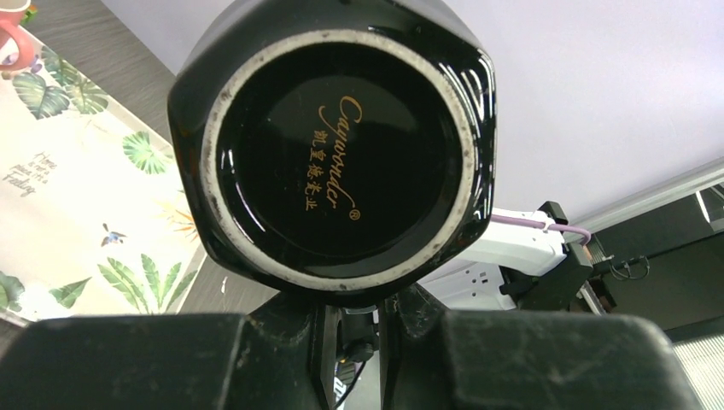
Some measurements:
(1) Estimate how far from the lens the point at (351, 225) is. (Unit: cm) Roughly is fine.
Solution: It's about 8 centimeters away.
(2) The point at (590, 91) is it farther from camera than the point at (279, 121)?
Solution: yes
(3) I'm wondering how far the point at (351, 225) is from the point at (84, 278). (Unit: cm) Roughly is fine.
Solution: Around 44 centimeters.
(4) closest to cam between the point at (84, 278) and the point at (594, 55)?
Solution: The point at (84, 278) sits closer.
